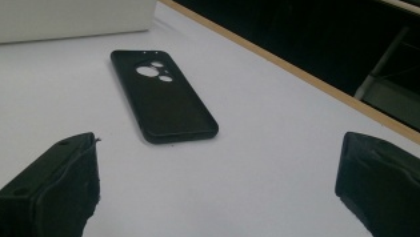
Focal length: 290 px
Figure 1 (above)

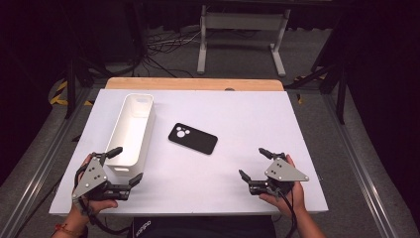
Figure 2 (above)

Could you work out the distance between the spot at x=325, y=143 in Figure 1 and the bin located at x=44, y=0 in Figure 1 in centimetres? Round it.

36 cm

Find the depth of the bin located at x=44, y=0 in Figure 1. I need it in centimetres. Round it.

32 cm

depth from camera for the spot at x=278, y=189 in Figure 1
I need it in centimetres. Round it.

26 cm

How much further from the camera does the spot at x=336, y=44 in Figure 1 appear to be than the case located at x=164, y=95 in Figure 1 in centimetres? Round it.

166 cm

